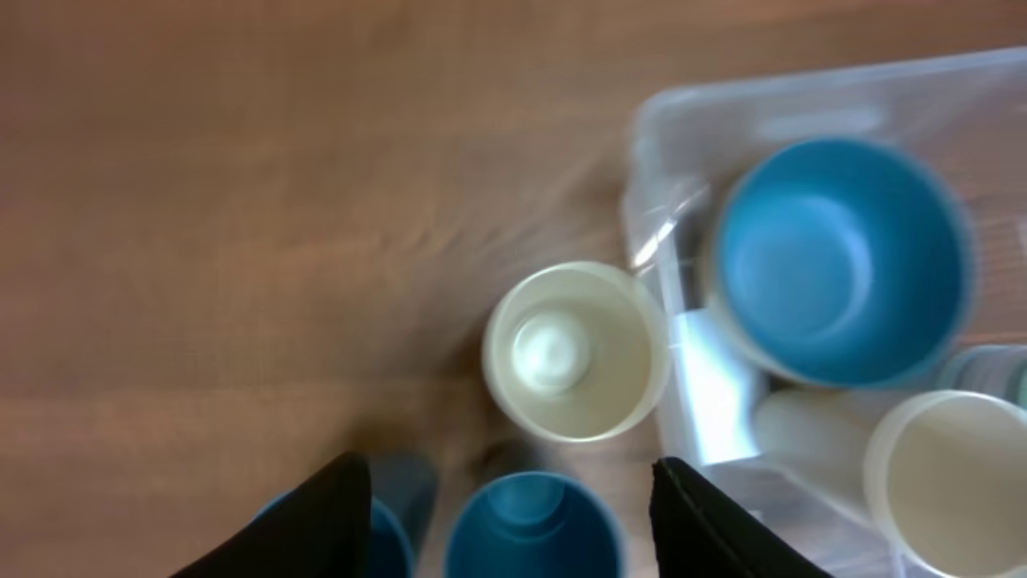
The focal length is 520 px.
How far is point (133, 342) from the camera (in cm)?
42.9
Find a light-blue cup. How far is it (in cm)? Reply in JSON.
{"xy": [536, 530], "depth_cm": 37.7}
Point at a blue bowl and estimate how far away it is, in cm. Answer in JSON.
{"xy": [840, 283], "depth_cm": 40.5}
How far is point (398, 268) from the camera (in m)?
0.438
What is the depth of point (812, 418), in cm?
33.5
